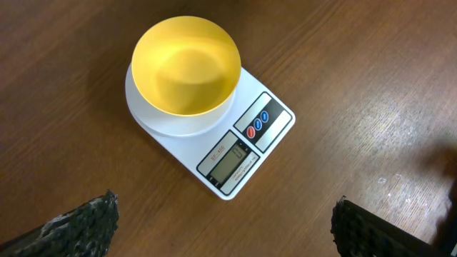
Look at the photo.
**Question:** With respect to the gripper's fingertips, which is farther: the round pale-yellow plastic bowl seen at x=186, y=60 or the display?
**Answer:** The round pale-yellow plastic bowl.

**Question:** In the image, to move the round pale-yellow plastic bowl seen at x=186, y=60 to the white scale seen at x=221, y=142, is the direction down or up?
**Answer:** Down.

